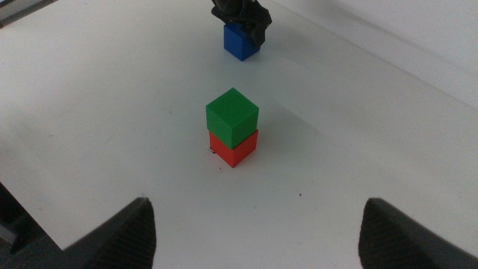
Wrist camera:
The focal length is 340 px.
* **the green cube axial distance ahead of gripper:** 314 mm
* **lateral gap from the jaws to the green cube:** left: 17 mm
